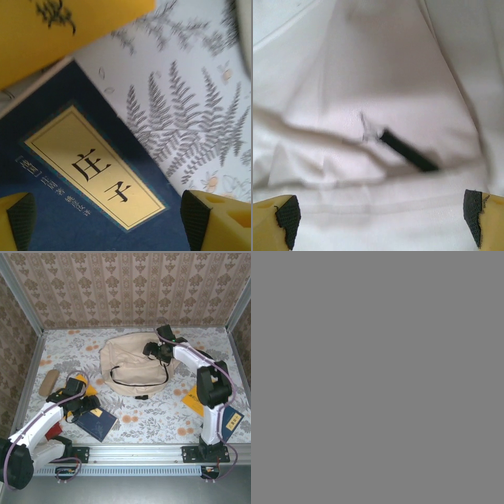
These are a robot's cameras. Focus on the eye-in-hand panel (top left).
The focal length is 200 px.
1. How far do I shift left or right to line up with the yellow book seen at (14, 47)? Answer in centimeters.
left: 4.6 cm
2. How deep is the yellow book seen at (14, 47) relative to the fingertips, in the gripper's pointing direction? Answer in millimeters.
around 37 mm
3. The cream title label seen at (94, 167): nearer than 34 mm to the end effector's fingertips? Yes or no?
yes
